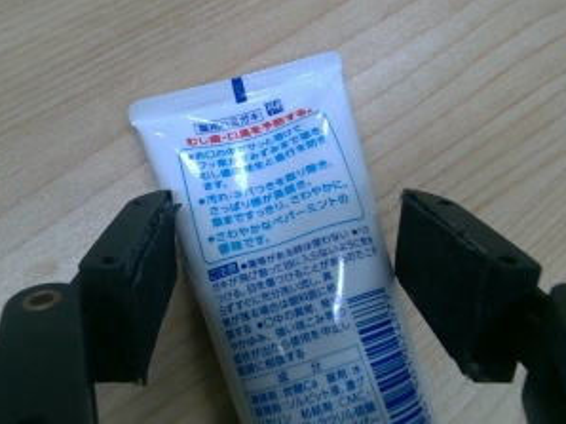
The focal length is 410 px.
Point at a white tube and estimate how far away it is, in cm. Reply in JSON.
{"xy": [278, 253], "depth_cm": 9.6}
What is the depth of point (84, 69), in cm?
11.9
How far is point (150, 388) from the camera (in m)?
0.11
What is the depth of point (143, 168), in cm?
11.7
